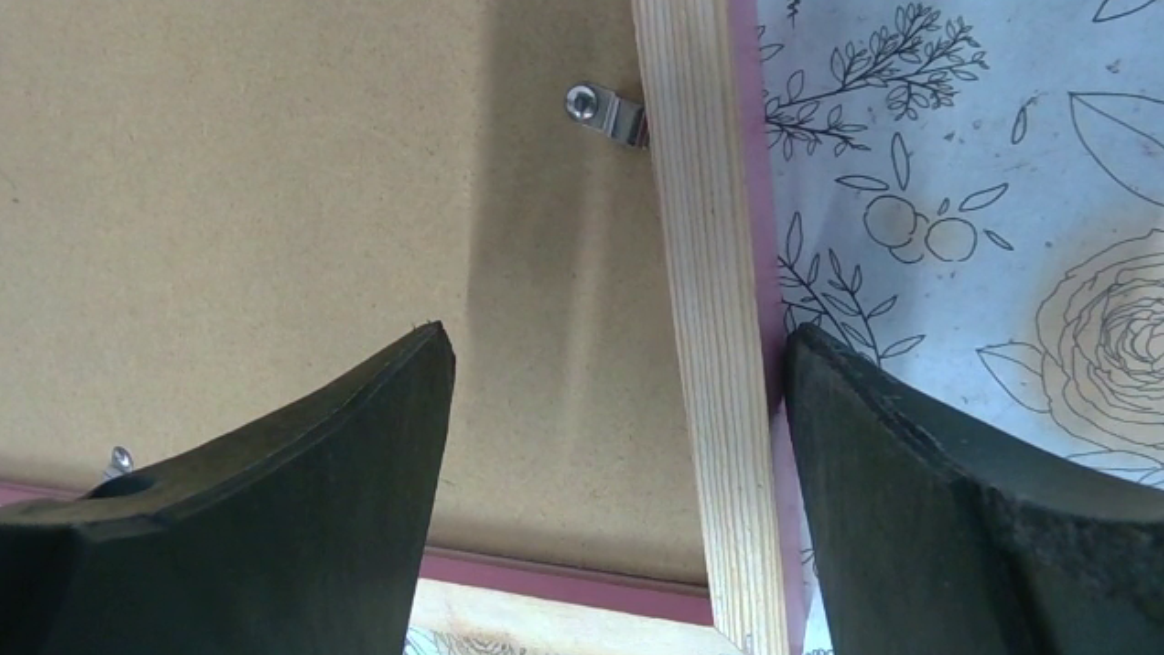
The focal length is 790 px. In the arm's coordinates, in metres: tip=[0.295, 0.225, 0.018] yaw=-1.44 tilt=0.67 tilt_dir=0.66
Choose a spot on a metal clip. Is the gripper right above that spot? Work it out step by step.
Metal clip: at (603, 112)
Going straight down, the gripper lands at: (632, 323)
Offset right in the image ≈ -0.005 m
Offset up in the image ≈ 0.042 m
Image right, in the arm's axes = (cos(yaw), sin(yaw)) = (cos(-1.44), sin(-1.44)) = (0.130, -0.991)
Image up, in the arm's axes = (-sin(yaw), cos(yaw)) = (0.991, 0.130)
Move = offset right × image right + offset up × image up = -0.005 × (0.130, -0.991) + 0.042 × (0.991, 0.130) = (0.041, 0.010) m
Goal = tip + move = (0.295, 0.225) + (0.041, 0.010) = (0.336, 0.235) m
Distance to move = √(0.041² + 0.010²) = 0.042 m
Lined up (within 0.02 m)? 0.042 ≥ 0.02, so no
